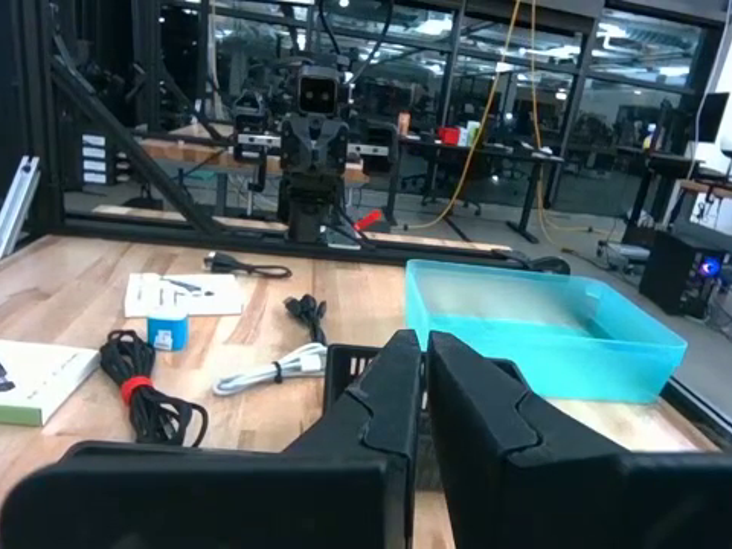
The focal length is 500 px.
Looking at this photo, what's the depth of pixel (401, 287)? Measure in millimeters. The depth is 693 millimeters.
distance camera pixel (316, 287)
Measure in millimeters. About 655 millimeters from the camera.
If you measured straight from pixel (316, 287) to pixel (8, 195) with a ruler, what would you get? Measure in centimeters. Just about 40.5 centimeters.
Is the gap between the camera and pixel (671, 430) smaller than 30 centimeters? No
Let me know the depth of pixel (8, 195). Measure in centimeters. It's 64.7 centimeters away.
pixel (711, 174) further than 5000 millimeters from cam No
